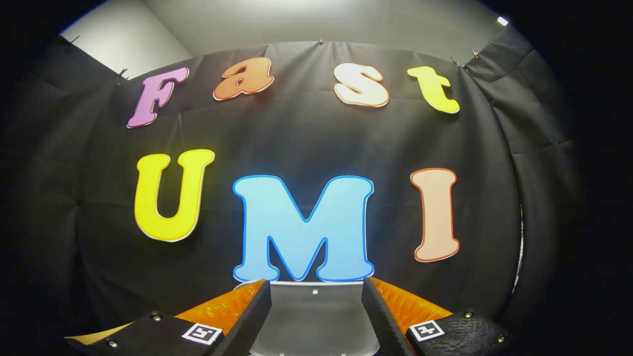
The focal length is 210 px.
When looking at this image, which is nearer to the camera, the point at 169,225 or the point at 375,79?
the point at 169,225

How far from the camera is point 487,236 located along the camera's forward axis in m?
0.45

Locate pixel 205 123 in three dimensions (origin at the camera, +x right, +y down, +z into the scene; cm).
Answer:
(-33.3, -19.3, 52.3)

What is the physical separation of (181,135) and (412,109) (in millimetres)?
729

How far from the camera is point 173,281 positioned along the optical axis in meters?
0.39

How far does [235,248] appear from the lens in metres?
0.43

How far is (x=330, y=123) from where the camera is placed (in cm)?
54.2

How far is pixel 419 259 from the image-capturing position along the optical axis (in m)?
0.45

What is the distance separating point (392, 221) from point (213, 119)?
0.60 meters

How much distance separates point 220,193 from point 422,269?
0.59 metres

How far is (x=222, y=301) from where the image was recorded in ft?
0.30

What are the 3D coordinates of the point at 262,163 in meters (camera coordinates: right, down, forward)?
(-0.138, -0.042, 0.498)

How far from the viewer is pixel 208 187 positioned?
0.47 m

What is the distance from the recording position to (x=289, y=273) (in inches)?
16.37

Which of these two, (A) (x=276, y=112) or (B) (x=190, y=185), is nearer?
(B) (x=190, y=185)

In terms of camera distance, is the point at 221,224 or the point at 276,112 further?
the point at 276,112

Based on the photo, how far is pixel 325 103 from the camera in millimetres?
562

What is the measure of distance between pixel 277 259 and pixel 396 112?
0.58 meters

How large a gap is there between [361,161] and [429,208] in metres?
0.24

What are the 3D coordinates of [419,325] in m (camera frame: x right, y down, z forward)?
(0.046, 0.073, 0.057)

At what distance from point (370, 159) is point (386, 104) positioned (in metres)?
0.23
